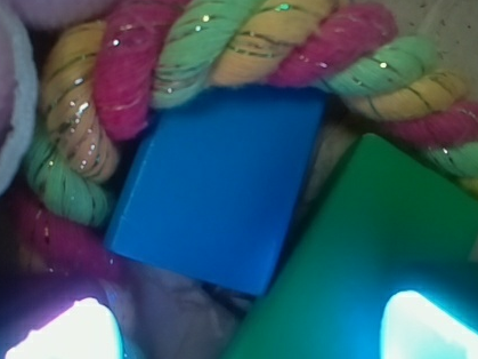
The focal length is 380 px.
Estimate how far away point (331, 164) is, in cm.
9.1
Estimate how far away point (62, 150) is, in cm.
5.9
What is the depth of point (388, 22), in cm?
6.8
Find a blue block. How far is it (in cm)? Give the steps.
Location: (215, 182)
Opposite edges: (140, 146), (296, 198)
Apparent span = sqrt((296 - 140)^2 + (198 - 146)^2) = 164 px
Real span: about 3.1 cm
Depth = focal length * real span / apparent span = 380 * 3.1 / 164 = 7.2 cm
